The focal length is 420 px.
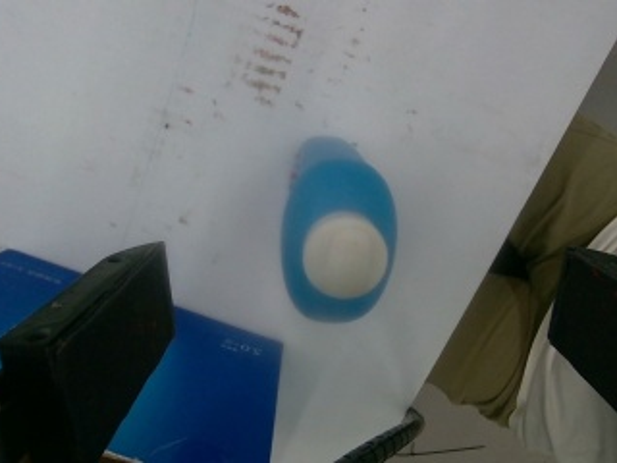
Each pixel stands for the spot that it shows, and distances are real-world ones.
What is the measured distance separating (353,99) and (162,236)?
0.190 metres

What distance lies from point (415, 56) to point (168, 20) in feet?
0.603

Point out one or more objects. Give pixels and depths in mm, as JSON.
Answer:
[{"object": "white cap", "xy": [346, 255], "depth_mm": 152}]

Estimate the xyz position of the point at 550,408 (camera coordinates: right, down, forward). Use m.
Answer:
(0.268, 0.195, 0.453)

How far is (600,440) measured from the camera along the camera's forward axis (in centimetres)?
41.5

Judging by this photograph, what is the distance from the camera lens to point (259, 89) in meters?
0.319

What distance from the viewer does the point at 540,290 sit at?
1.709 ft

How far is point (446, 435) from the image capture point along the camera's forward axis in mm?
1162

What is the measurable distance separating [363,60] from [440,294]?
0.205 metres

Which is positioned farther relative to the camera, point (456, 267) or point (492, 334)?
point (492, 334)

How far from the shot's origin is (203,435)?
0.243 metres

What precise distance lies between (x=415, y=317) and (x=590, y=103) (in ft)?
2.836

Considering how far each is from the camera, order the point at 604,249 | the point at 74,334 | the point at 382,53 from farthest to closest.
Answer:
the point at 604,249, the point at 382,53, the point at 74,334

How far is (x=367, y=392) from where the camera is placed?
391 mm

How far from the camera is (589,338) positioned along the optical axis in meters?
0.081

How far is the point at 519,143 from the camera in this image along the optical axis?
0.332 m

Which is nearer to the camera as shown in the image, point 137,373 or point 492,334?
point 137,373

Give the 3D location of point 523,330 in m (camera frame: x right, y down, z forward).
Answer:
(0.259, 0.120, 0.497)
